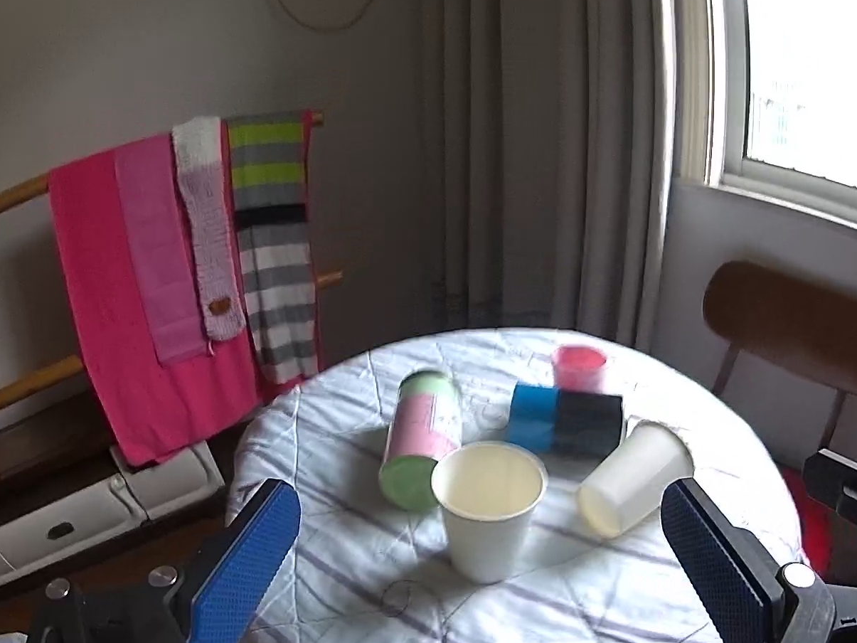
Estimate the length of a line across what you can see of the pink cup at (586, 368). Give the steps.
True span ≈ 5.5 cm
Edge pixels: (552, 364), (605, 371)
Span in pixels = √((605 − 552)² + (371 − 364)²) = 53 px
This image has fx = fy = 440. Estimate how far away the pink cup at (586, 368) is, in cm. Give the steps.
Distance from the camera = focal length × true span / span in pixels = 440 × 5.5 / 53 = 45.7 cm
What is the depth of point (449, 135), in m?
1.214
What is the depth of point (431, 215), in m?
1.466
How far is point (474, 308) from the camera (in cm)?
140.1
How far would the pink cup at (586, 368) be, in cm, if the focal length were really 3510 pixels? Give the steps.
Distance from the camera = focal length × true span / span in pixels = 3510 × 5.5 / 53 = 364.2 cm
